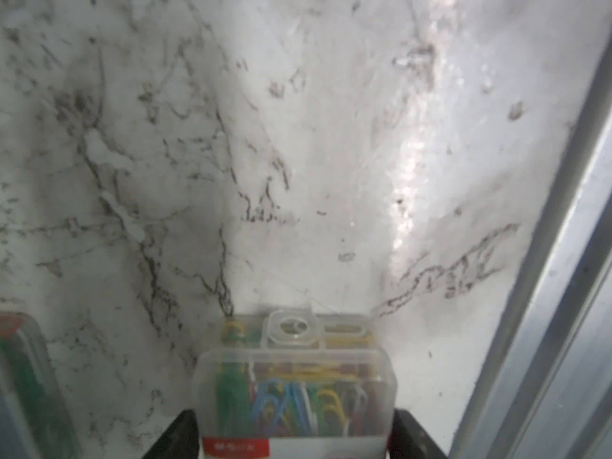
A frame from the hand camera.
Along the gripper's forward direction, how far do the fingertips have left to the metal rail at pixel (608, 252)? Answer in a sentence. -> The forward distance from the fingertips along the gripper's axis to the metal rail at pixel (608, 252) is 0.014 meters.
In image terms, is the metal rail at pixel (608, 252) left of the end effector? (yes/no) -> no
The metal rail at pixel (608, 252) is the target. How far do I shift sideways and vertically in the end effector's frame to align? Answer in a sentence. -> To center the metal rail at pixel (608, 252) on the tool axis, the gripper moves 0.087 meters to the right and 0.048 meters up.
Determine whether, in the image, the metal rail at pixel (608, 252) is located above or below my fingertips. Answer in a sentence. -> The metal rail at pixel (608, 252) appears above the fingertips in the image.
